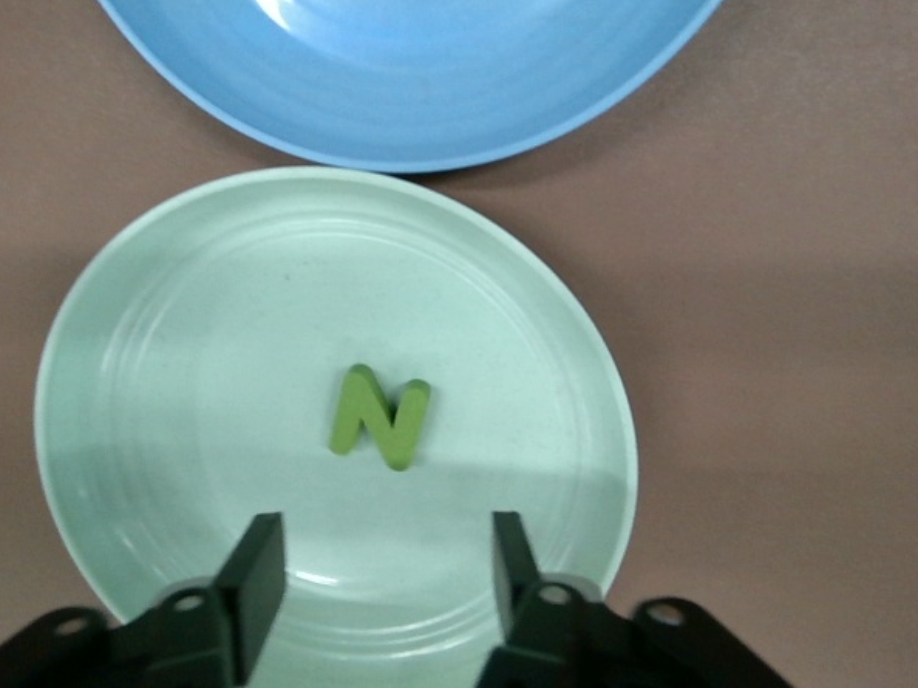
Please estimate the fingertips' distance from the green letter at 363,405.
about 4.6 centimetres

